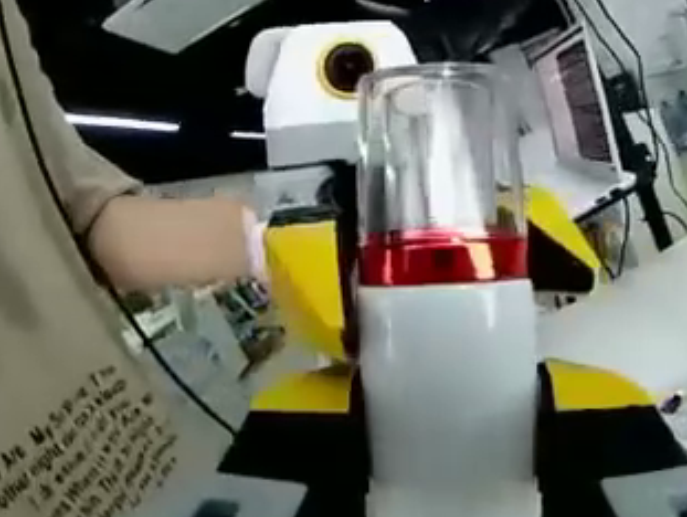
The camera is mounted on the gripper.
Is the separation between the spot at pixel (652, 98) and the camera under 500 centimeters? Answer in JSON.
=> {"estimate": true}
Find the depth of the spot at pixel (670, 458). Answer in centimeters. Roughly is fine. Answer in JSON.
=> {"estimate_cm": 6}
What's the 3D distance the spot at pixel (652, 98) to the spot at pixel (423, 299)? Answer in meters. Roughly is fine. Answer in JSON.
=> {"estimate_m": 4.46}
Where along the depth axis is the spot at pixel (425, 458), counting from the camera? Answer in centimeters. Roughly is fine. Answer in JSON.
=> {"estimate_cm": 9}
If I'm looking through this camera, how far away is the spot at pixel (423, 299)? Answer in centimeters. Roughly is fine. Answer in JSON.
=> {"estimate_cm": 9}
